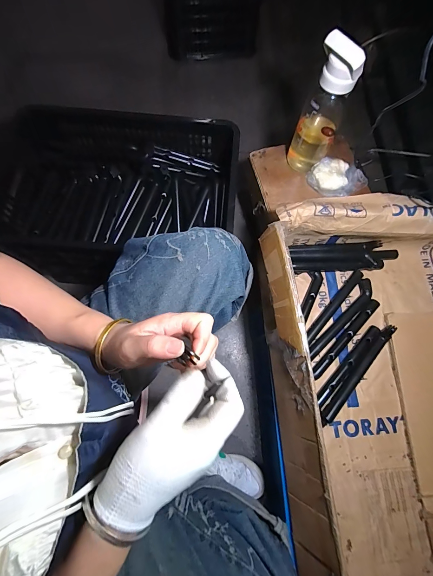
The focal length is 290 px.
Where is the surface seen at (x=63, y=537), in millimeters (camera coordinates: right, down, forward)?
(-114, 186, 217)

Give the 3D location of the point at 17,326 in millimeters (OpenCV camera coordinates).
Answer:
(-167, 32, 242)

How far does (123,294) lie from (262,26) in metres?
1.12

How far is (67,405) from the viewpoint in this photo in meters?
0.23

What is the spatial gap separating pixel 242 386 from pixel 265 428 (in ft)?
0.41

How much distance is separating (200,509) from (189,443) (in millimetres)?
321

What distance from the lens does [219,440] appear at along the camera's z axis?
0.754 ft

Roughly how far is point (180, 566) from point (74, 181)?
0.80 metres

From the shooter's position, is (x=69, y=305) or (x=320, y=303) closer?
(x=69, y=305)

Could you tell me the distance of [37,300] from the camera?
1.041 ft

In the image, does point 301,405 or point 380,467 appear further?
point 380,467

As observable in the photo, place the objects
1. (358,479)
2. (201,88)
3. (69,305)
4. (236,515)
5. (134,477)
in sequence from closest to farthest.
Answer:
1. (134,477)
2. (69,305)
3. (236,515)
4. (358,479)
5. (201,88)

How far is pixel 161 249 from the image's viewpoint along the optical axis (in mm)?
446

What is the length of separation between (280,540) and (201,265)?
1.637ft

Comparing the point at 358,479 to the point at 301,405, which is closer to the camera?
the point at 301,405

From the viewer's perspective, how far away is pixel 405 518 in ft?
1.78

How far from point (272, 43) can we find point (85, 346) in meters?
1.28

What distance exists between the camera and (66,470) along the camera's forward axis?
23.6 cm

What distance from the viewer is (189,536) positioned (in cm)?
40.0

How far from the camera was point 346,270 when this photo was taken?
663 mm

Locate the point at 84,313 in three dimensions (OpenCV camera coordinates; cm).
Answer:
(-15.2, 3.0, 33.1)

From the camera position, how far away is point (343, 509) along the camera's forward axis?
54.2cm

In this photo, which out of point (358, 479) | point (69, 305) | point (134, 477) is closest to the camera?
point (134, 477)
